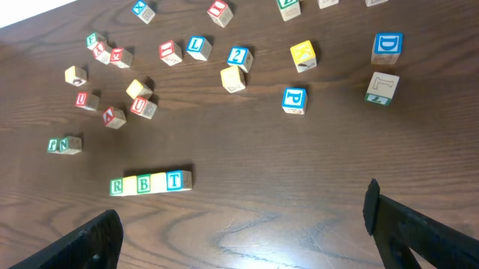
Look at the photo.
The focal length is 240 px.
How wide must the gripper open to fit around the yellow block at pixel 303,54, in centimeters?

Roughly 2.9 centimeters

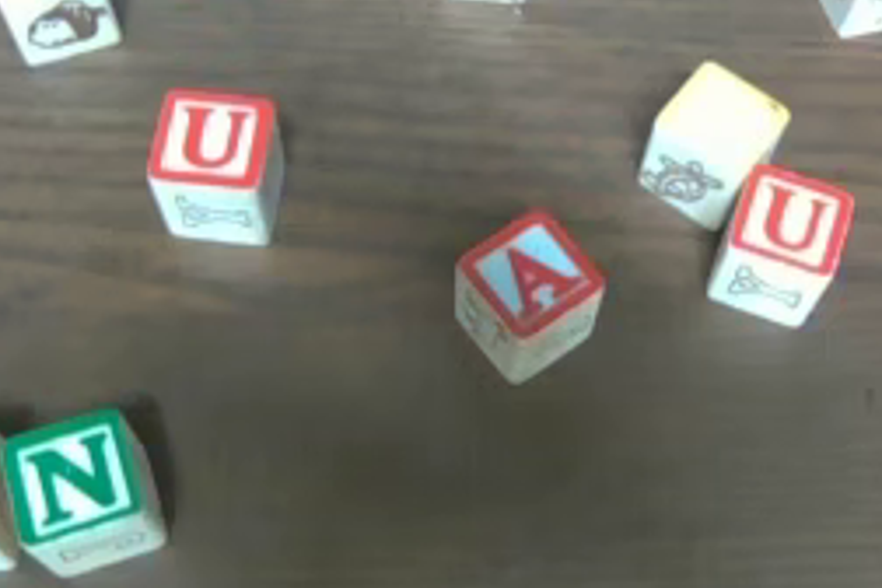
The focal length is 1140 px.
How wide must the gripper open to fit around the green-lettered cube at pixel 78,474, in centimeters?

Roughly 3.2 centimeters

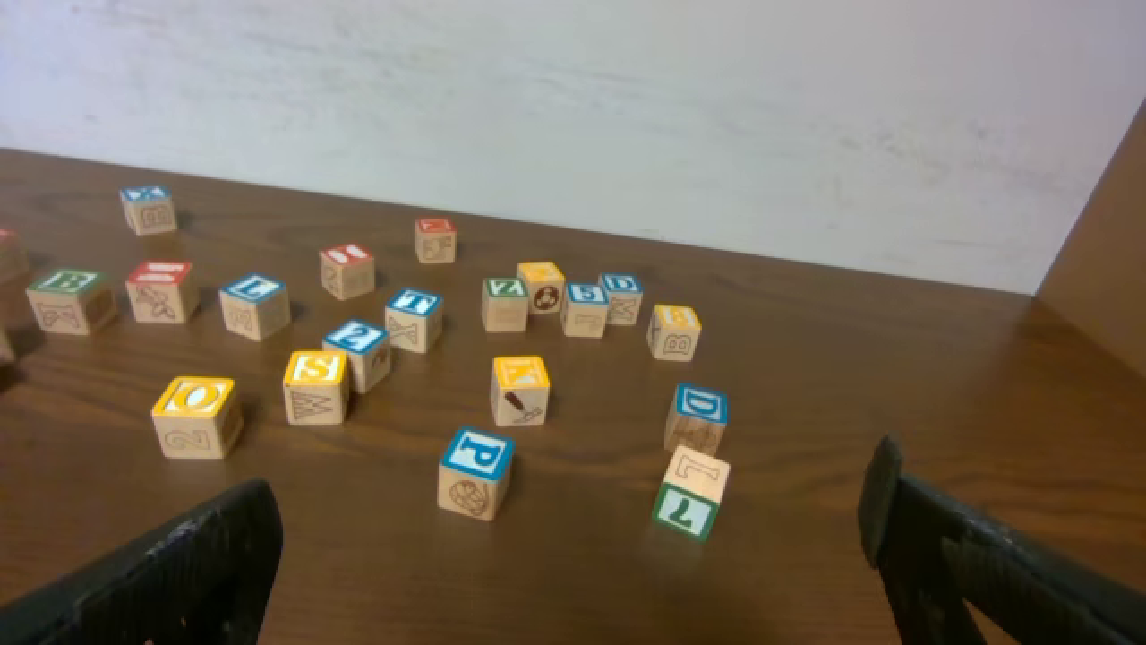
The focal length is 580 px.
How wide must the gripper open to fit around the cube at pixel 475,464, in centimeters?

Roughly 3.3 centimeters

